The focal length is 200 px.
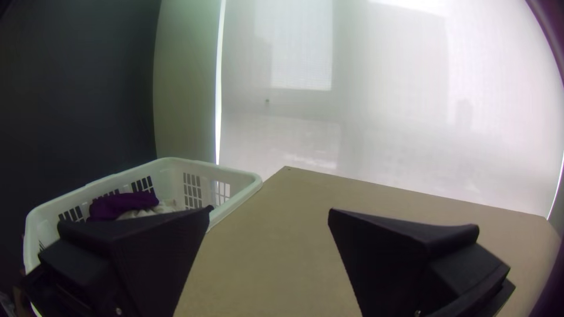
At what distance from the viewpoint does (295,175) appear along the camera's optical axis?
454 millimetres

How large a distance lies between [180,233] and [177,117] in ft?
3.50

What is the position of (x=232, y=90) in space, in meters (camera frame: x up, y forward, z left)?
(0.290, 0.770, 0.142)

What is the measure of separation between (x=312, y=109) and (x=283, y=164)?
0.23 metres

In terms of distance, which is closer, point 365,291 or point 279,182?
point 365,291

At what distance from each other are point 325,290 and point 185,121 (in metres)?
0.99

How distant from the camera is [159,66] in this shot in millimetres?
968

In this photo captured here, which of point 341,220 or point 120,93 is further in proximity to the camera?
point 120,93

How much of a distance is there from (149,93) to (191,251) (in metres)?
1.29

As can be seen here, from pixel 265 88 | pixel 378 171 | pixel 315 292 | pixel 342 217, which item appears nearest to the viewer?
pixel 342 217

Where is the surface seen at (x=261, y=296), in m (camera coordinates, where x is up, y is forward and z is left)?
(-0.136, 0.174, 0.006)

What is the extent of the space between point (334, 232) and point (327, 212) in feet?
0.79

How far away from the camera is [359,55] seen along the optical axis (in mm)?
522

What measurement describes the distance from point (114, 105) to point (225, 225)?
1058mm

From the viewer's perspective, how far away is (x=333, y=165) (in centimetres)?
67.3

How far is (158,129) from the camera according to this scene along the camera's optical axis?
3.674 feet

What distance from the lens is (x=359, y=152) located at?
62.0 cm

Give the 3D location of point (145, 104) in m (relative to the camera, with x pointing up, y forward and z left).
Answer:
(0.356, 1.056, 0.753)

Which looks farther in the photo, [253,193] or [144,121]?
[144,121]

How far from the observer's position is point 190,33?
0.80 meters

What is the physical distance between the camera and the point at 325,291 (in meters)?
0.18

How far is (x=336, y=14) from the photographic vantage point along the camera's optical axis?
0.50 metres

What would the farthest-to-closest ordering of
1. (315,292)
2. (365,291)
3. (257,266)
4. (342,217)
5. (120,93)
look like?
1. (120,93)
2. (257,266)
3. (315,292)
4. (342,217)
5. (365,291)
